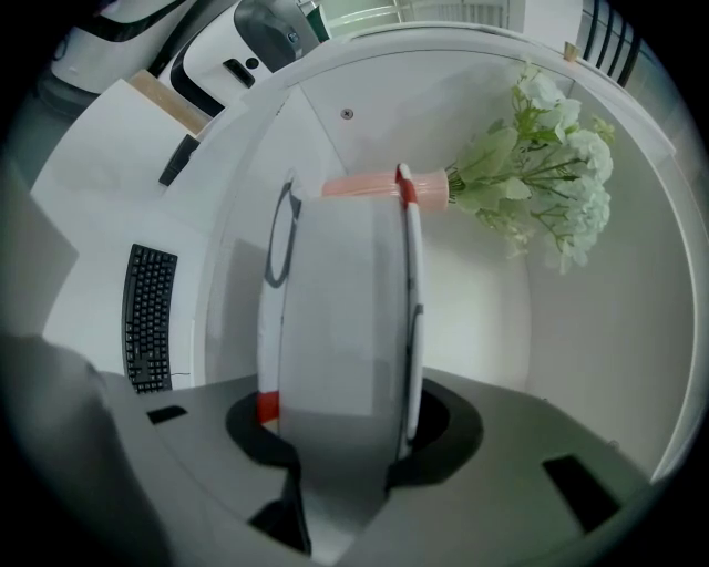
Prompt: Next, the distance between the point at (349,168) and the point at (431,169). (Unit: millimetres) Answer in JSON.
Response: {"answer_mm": 124}

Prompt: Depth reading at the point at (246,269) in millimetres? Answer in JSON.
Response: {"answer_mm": 96}

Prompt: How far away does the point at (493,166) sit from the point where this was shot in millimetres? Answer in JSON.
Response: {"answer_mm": 95}

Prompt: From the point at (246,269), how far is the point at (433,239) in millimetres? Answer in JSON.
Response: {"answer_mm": 260}

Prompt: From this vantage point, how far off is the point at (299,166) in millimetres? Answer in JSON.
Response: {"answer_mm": 136}

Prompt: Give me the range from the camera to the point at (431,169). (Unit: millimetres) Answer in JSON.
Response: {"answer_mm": 210}

